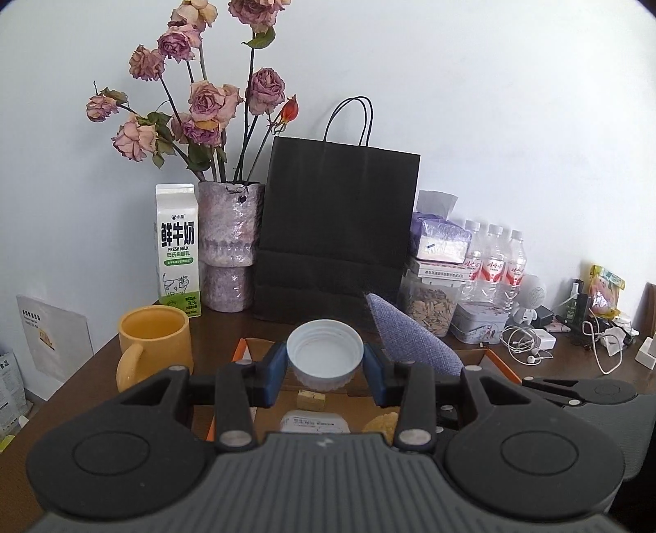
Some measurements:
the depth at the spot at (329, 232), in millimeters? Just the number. 512
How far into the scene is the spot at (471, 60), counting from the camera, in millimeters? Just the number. 499
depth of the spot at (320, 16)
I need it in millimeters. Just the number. 478
